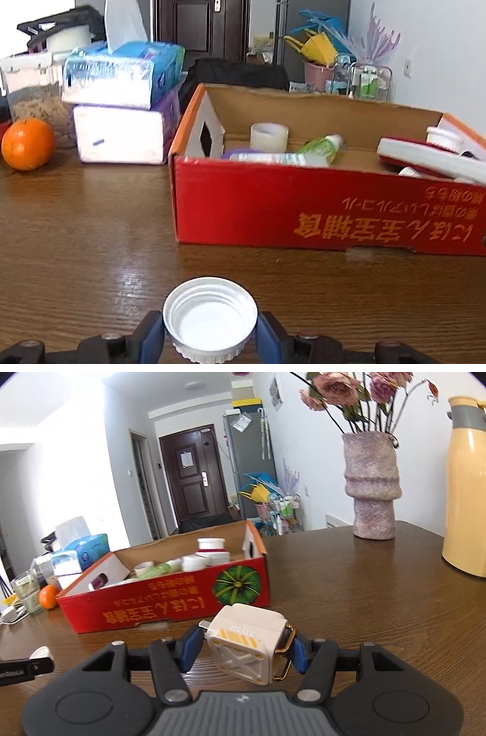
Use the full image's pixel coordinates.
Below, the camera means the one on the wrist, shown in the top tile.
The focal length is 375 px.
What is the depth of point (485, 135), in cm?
98.1
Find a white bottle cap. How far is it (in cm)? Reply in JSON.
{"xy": [210, 325], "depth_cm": 14.9}
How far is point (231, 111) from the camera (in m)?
0.440
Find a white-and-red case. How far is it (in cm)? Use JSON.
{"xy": [448, 160], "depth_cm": 27.7}
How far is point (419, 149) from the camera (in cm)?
32.6
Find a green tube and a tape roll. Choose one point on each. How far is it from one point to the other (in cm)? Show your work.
Green tube: at (318, 144), depth ≈ 37.8 cm
Tape roll: at (268, 136), depth ≈ 41.0 cm
Offset in the image plane ≈ 5.1 cm
Depth offset = 41.0 - 37.8 = 3.2 cm
Total distance = √(offset in the image plane² + depth offset²) = √(5.1² + 3.2²) = 6.0 cm
